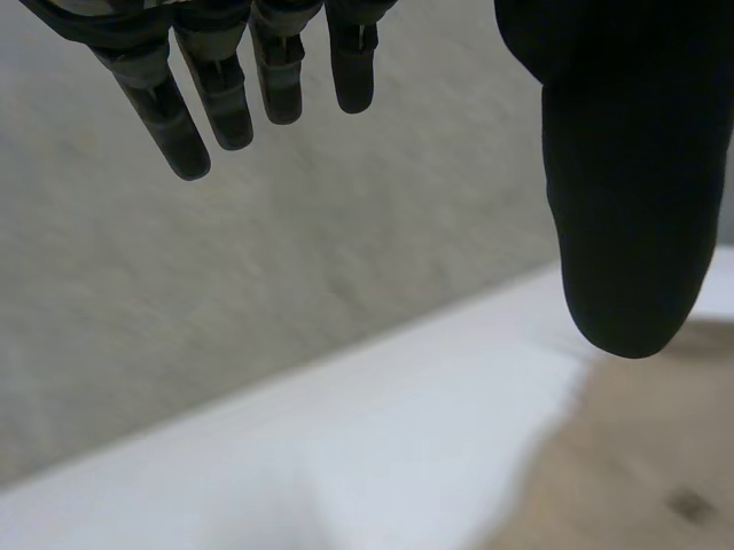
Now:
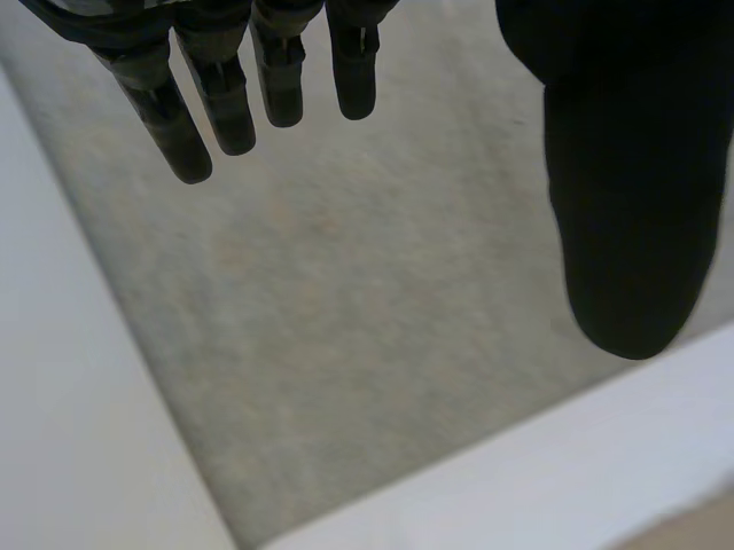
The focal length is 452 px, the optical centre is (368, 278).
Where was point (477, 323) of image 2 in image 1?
[229, 258]
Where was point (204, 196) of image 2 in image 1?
out of view
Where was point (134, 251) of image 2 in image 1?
out of view
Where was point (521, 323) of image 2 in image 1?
[274, 262]
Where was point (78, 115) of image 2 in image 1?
out of view
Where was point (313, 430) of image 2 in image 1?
[23, 360]
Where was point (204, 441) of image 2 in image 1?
out of view
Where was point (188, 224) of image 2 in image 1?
out of view
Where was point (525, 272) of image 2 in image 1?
[283, 212]
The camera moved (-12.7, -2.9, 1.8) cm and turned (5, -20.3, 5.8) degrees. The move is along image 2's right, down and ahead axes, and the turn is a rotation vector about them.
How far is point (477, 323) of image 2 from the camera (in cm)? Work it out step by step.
Same point in image 1: (229, 258)
Lens distortion: small
Without the rotation = (229, 258) rotated by (-5, 20.3, -5.8) degrees = (394, 303)
Parallax in x = 394 - 477 = -83 px
Pixels from centre = 394 - 368 = 26 px
Depth = (focal length * move right - pixels from centre * move ahead) / parallax = (452 * (-12.7) - 26 * 1.8) / (-83) = (-5740.4 - 46.8) / (-83) = -5787.2 / (-83) = 69.7 cm
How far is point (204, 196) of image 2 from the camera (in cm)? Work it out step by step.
Same point in image 1: out of view, so can't triangulate
Estimated depth ≈ 64.5 cm
